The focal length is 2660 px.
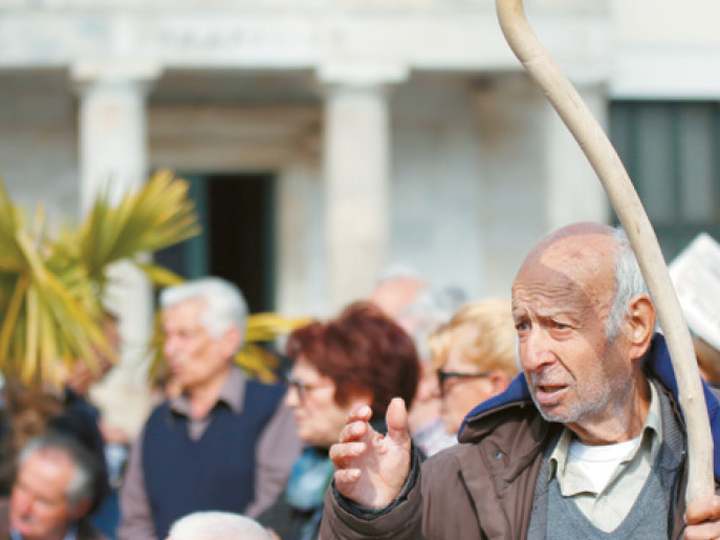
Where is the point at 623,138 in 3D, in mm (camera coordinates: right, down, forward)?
(3110, -1549, 31464)

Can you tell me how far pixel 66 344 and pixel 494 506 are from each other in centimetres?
833

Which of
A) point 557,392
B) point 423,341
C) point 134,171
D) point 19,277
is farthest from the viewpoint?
point 134,171

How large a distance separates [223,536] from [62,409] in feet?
18.9

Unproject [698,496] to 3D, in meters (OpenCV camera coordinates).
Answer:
(0.54, 0.36, 4.28)

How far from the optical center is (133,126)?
26.7 m

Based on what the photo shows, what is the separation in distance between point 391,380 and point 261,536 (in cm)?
138

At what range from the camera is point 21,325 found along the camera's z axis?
13274 millimetres

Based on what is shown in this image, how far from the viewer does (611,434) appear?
5081 millimetres

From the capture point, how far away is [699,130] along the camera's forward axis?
105ft

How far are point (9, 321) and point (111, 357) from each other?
62cm

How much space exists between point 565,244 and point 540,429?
15.8 inches

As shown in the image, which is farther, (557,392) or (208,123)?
(208,123)

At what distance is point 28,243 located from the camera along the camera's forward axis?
13.7 m

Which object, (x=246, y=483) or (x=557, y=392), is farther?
(x=246, y=483)

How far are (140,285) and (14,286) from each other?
13.0 meters

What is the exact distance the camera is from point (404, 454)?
4575mm

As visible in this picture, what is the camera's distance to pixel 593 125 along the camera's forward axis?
164 inches

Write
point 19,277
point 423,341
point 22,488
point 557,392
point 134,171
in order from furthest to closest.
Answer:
point 134,171, point 19,277, point 423,341, point 22,488, point 557,392

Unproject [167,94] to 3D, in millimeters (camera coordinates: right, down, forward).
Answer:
(-2269, -2059, 31283)

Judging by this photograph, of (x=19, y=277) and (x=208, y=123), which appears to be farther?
(x=208, y=123)

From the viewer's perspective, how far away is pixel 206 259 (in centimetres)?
3305

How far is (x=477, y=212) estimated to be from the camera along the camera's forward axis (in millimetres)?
32318
